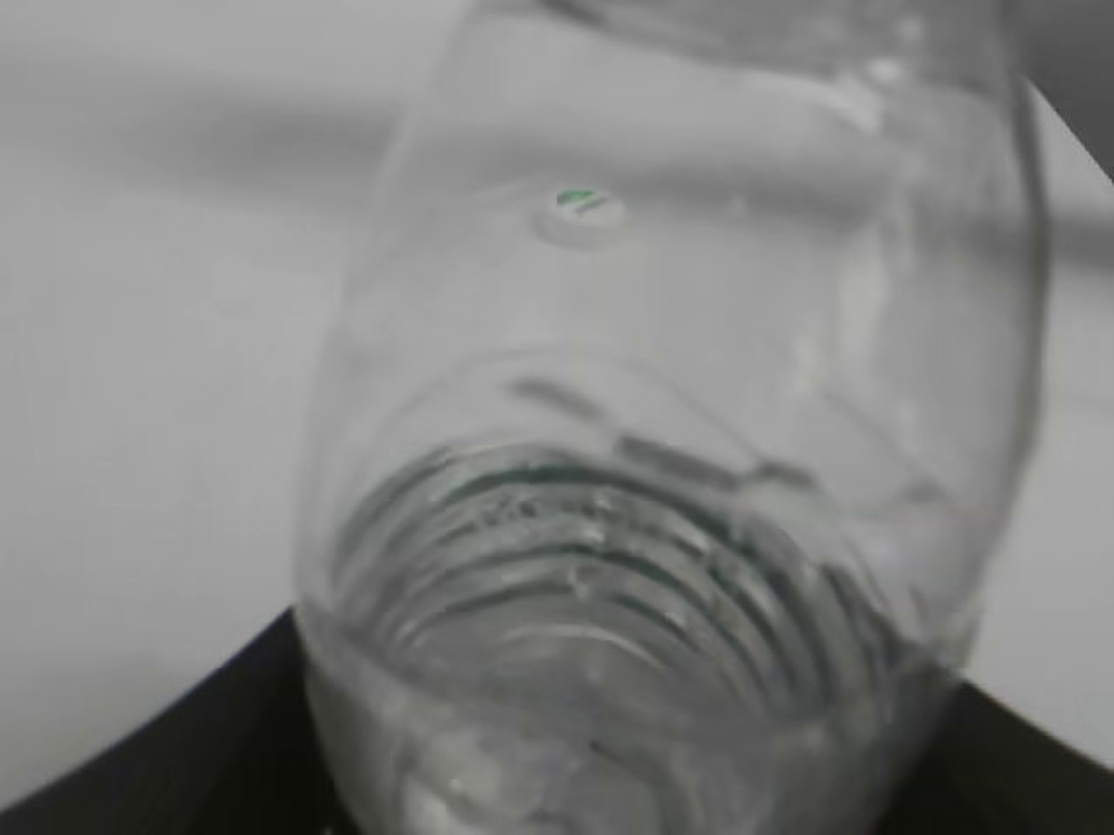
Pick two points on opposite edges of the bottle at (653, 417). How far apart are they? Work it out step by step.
True size ~ 23.3 cm
Edge pixels: (314, 417), (1034, 417)
Size in the image = 1034 - 314 = 720 px
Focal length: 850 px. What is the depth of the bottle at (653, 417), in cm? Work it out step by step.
Distance from the camera = focal length * true size / size in the image = 850 * 23.3 / 720 = 27.5 cm
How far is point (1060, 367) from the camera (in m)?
0.307
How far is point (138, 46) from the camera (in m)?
0.432
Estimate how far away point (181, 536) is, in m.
0.211
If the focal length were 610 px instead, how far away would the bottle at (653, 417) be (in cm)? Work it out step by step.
Distance from the camera = focal length * true size / size in the image = 610 * 23.3 / 720 = 19.7 cm
